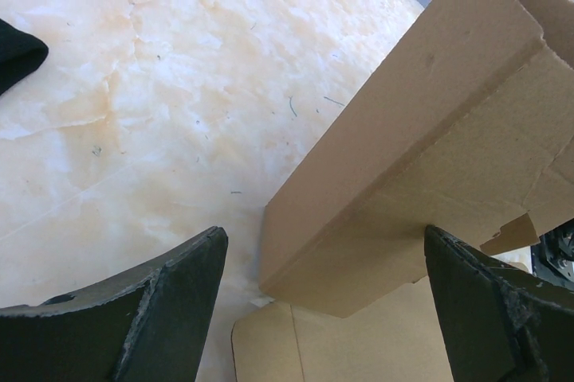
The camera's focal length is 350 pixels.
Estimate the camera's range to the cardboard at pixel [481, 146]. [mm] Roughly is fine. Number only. 116
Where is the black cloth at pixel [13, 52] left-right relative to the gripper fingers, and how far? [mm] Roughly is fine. 157 left
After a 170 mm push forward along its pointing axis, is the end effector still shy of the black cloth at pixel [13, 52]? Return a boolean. false
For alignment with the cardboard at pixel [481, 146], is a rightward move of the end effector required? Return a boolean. true
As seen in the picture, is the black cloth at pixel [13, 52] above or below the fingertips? above
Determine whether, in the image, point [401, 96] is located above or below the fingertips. above
